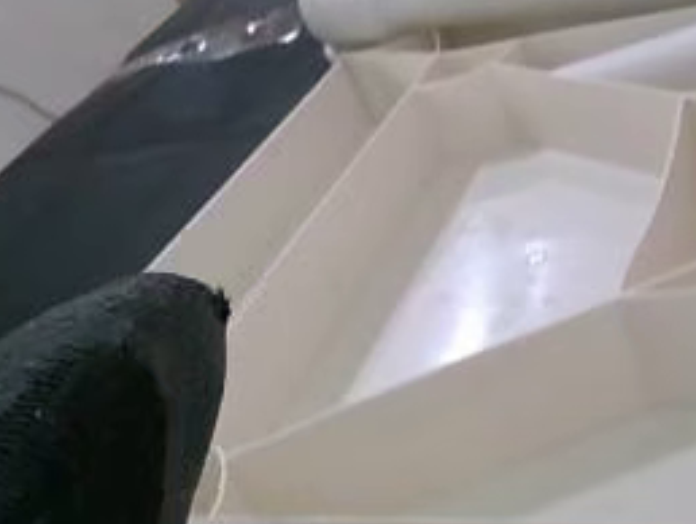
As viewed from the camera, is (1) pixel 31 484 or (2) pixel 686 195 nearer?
(1) pixel 31 484

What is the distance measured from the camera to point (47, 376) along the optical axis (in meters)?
0.078

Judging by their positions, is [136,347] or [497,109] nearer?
[136,347]

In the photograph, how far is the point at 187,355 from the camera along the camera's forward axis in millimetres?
94

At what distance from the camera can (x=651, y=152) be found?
13.82 inches

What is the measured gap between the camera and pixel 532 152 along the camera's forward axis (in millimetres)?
403

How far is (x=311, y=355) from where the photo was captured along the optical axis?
33.1cm

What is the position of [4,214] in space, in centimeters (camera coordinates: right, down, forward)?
(-17.0, -2.4, 58.0)

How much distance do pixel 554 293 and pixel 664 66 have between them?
0.102 meters

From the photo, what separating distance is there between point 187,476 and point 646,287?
0.178m

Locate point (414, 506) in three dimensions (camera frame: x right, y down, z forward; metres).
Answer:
(0.016, 0.056, 0.259)

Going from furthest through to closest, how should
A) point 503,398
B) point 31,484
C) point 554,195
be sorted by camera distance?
point 554,195, point 503,398, point 31,484

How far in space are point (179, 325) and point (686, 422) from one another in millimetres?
185

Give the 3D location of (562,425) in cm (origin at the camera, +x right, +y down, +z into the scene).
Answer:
(5.0, 3.8, 25.7)

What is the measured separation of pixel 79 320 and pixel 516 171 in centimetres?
32.2

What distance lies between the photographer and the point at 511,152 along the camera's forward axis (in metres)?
0.410

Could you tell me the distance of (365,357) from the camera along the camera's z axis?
0.328 m

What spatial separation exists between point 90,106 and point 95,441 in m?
0.629

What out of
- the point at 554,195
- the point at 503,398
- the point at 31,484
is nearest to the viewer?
the point at 31,484

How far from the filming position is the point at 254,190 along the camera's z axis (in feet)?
1.325

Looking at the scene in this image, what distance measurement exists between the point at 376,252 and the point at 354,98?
113 millimetres

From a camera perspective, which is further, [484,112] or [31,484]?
[484,112]

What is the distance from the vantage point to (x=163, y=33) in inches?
30.25
